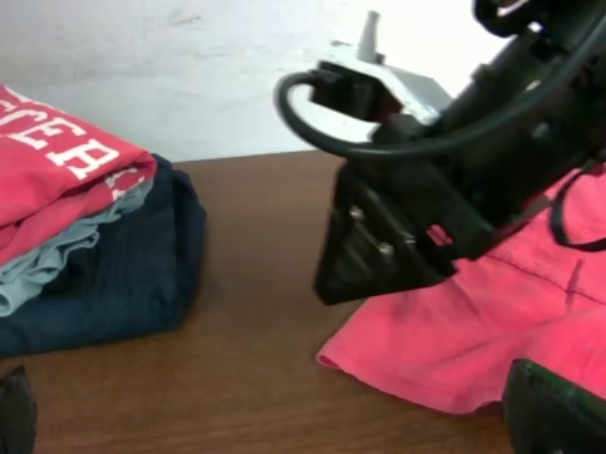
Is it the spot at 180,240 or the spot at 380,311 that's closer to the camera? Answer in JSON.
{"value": "spot at 380,311"}
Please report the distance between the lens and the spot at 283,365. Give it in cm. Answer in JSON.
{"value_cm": 32.3}
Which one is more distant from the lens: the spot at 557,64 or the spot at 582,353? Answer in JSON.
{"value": "spot at 582,353"}
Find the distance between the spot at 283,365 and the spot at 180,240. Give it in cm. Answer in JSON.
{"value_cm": 15.5}
